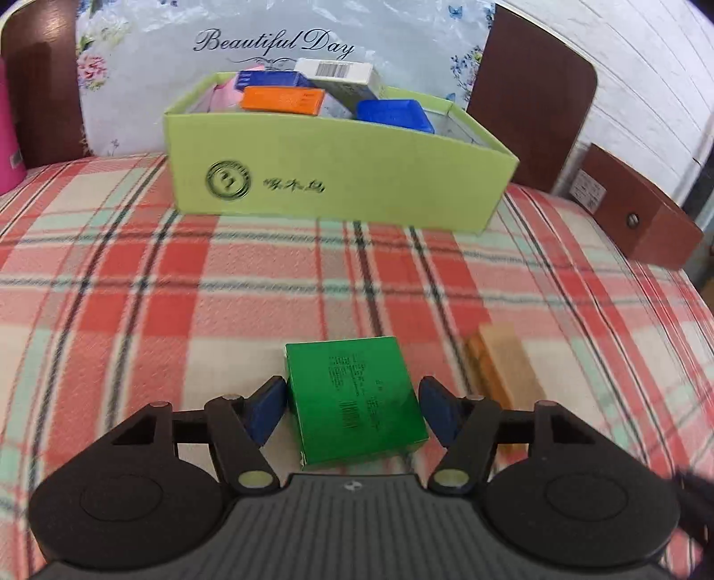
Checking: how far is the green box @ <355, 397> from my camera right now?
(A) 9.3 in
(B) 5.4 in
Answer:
B
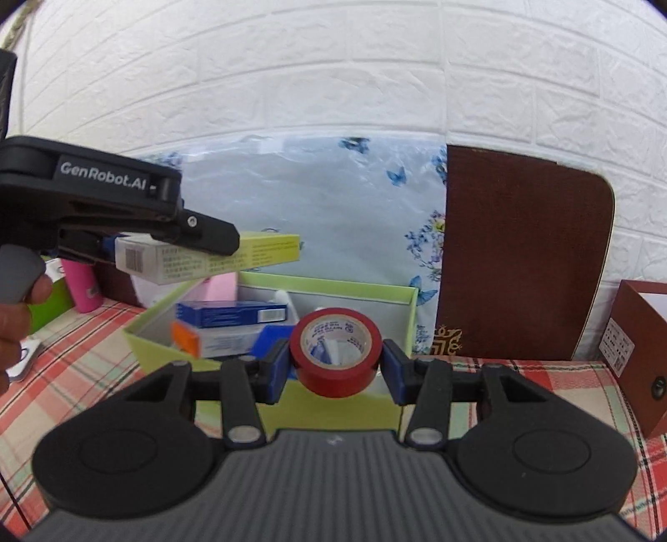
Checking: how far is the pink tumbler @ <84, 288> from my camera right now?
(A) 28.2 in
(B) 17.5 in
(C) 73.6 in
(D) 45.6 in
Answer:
B
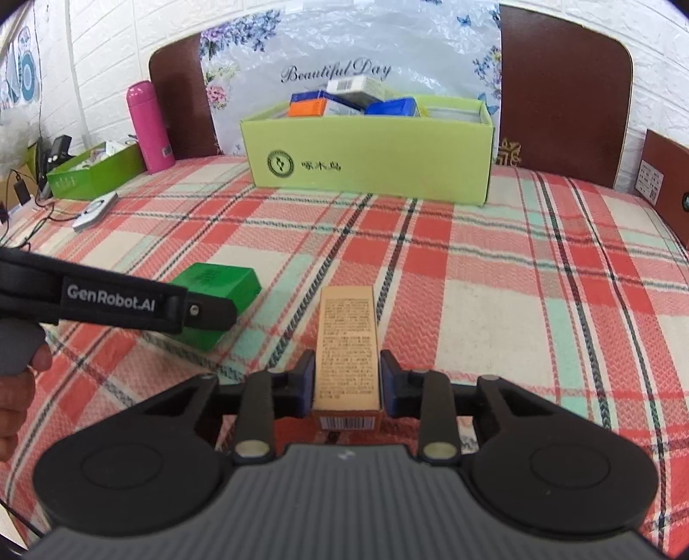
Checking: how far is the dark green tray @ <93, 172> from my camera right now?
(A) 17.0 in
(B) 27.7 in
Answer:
A
